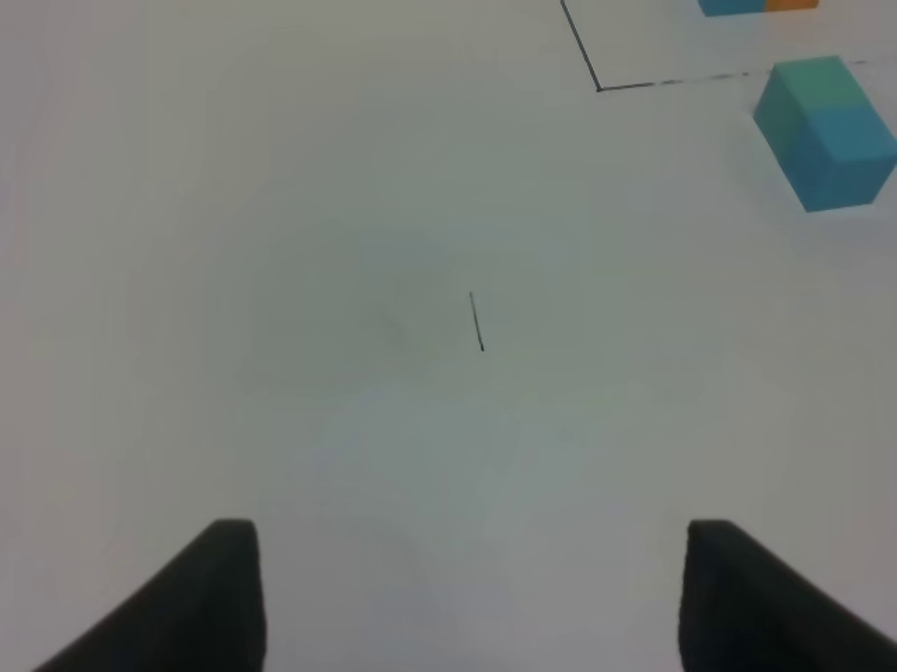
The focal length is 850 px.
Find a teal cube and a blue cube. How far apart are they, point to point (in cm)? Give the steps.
Teal cube: at (820, 84), depth ~ 44.4 cm
Blue cube: at (844, 157), depth ~ 41.7 cm
Offset across the image ~ 4.3 cm
Depth offset = 44.4 - 41.7 = 2.7 cm
Total distance = sqrt(offset across the image**2 + depth offset**2) = sqrt(4.3**2 + 2.7**2) = 5.1 cm
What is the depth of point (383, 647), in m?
0.32
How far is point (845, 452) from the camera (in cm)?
36.9
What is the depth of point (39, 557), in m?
0.34
